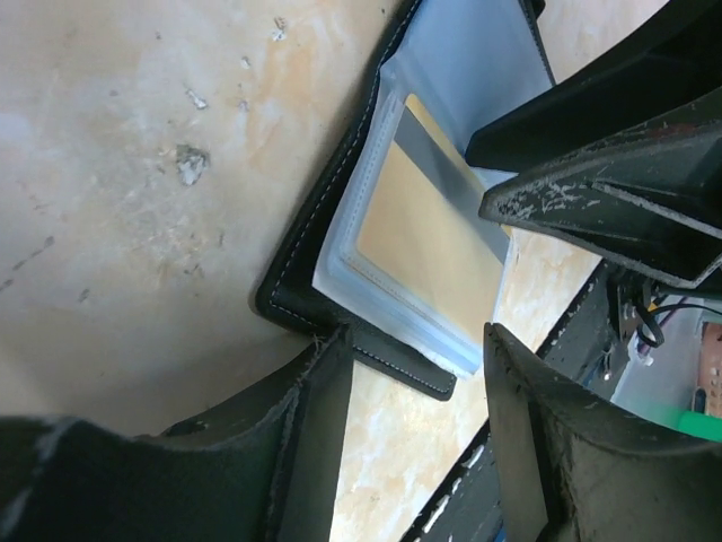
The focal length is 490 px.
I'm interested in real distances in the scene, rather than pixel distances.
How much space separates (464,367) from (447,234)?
0.055 meters

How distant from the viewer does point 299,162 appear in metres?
0.137

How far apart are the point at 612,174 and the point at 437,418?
0.120 meters

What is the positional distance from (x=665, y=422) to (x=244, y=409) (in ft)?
2.134

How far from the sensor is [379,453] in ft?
0.589

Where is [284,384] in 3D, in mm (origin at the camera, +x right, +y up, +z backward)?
(-14, -22, -97)

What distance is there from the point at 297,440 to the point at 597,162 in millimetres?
117

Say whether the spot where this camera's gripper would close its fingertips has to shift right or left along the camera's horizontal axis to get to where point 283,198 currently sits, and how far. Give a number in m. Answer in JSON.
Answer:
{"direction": "left", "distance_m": 0.037}

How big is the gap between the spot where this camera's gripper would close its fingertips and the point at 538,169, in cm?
6.5

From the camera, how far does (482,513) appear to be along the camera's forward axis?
9.54 inches

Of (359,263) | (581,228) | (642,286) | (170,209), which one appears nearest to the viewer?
(170,209)

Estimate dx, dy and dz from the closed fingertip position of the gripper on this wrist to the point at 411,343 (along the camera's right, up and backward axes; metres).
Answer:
(0.000, -0.005, -0.015)

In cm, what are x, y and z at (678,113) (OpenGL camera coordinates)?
(9.1, 4.5, -12.9)

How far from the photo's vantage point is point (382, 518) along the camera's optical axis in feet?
0.610

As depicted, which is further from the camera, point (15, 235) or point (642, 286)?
point (642, 286)

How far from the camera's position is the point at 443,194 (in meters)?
0.168

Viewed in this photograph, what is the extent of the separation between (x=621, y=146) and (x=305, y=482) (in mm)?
125

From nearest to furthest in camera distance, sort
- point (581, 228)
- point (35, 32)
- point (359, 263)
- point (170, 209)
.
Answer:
1. point (35, 32)
2. point (170, 209)
3. point (359, 263)
4. point (581, 228)

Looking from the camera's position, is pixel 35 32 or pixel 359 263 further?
pixel 359 263

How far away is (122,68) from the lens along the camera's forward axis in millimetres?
104

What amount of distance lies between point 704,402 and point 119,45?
877mm

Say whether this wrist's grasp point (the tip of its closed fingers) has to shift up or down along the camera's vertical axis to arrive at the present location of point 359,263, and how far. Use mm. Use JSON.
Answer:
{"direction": "up", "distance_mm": 21}

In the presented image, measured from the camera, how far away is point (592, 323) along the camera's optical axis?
33.0 centimetres

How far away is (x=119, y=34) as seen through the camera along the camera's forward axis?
10.2 centimetres

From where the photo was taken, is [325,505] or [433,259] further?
[433,259]

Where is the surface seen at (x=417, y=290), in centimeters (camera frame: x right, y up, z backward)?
(1.9, -0.6, -16.0)

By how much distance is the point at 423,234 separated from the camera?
0.160 m
